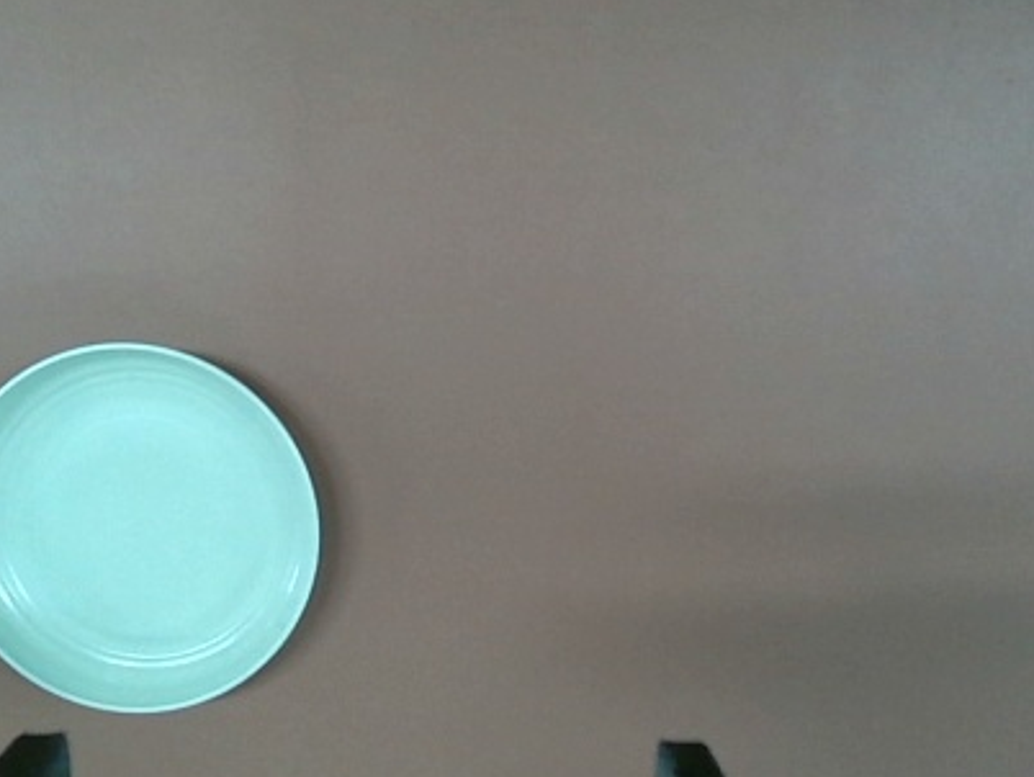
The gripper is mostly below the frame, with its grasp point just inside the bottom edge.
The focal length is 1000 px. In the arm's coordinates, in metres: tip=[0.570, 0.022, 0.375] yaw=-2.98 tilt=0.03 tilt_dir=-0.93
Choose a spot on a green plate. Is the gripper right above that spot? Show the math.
Green plate: at (132, 505)
Where the gripper would land: (423, 450)
Offset right in the picture ≈ -0.159 m
Offset up in the picture ≈ -0.028 m
Picture right, in the arm's axes = (cos(yaw), sin(yaw)) = (cos(-2.98), sin(-2.98)) = (-0.987, -0.161)
Picture up, in the arm's axes = (-sin(yaw), cos(yaw)) = (0.161, -0.987)
Move = offset right * picture right + offset up * picture up = -0.159 * (-0.987, -0.161) + (-0.028) * (0.161, -0.987) = (0.152, 0.053) m
Goal = tip + move = (0.570, 0.022) + (0.152, 0.053) = (0.722, 0.075) m
Length of the move = sqrt(0.152^2 + 0.053^2) = 0.161 m
Lined up (within 0.02 m)? 0.161 >= 0.02, so no
